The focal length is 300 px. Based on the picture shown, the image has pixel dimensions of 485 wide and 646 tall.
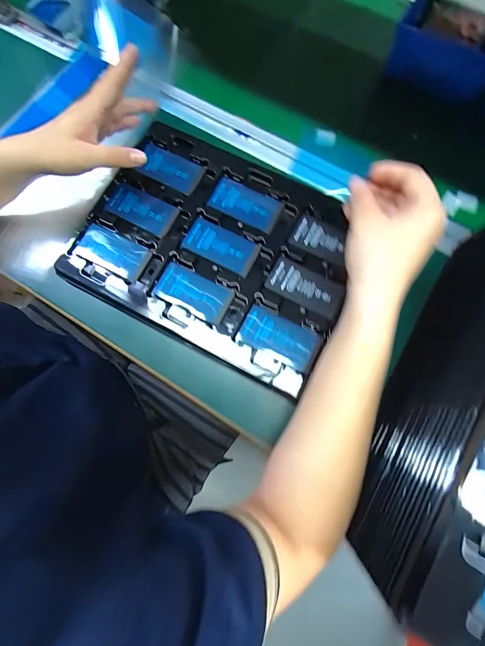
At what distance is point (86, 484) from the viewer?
0.199 m

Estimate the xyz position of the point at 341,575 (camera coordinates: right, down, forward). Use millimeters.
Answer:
(344, 873, 1052)

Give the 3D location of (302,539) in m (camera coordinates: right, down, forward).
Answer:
(0.045, 0.162, 0.227)

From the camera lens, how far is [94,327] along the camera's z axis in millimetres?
357

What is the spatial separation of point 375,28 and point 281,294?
46.1 centimetres

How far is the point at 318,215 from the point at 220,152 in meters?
0.146

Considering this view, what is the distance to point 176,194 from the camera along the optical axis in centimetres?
36.7

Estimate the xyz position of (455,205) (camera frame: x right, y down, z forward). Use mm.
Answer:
(262, -144, 374)

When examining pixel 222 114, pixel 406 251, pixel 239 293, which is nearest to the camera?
pixel 406 251

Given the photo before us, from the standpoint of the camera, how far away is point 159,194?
37.1 centimetres

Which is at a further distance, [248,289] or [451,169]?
[451,169]

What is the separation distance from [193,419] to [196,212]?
10.91 inches

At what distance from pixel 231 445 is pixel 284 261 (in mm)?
292

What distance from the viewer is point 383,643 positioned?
887 millimetres

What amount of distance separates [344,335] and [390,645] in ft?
3.826

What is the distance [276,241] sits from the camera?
1.142 feet

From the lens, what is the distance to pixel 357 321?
0.823 ft

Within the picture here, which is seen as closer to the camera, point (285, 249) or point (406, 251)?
point (406, 251)

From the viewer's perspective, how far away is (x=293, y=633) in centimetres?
98.9

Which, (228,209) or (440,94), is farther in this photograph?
(440,94)

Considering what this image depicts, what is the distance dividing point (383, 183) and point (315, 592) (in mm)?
1326

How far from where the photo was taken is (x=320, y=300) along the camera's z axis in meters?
0.336

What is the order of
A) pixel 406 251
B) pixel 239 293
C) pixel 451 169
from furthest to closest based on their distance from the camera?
pixel 451 169 → pixel 239 293 → pixel 406 251
